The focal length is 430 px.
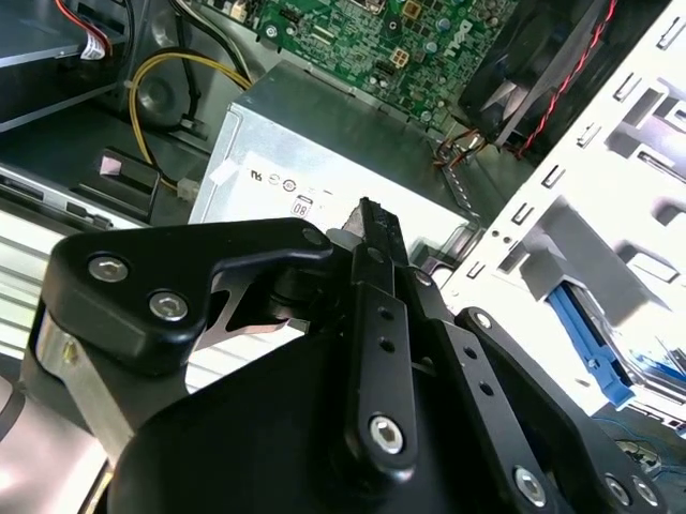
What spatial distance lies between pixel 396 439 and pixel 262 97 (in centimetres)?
19.8

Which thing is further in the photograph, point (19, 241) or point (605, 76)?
point (19, 241)

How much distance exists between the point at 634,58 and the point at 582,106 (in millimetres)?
24

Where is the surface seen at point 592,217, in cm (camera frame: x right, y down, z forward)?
(22.8, -3.3, 38.3)

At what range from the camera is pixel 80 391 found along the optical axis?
7.2cm

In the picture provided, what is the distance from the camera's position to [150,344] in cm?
6.7

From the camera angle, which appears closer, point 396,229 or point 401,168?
point 396,229

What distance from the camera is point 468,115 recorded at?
0.843 feet

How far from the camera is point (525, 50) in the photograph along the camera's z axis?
0.702 ft

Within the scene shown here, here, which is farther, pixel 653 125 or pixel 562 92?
pixel 653 125

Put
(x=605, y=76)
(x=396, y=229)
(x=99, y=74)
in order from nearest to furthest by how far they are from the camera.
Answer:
(x=396, y=229)
(x=605, y=76)
(x=99, y=74)

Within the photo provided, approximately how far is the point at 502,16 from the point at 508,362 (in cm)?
28.1

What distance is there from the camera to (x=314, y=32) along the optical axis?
30.4 cm

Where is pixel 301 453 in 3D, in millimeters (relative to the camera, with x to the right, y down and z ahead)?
(-6, 29, 62)

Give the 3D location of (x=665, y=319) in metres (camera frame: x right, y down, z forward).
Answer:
(0.206, 0.042, 0.267)

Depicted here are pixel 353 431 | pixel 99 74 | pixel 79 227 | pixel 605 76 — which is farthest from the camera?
pixel 99 74

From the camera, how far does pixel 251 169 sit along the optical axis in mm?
211

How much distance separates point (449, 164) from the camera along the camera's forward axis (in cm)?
26.7

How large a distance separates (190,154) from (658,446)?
231.9cm

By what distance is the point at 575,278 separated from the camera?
1.225ft

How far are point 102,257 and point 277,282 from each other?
42mm

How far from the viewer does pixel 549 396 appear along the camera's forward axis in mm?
93
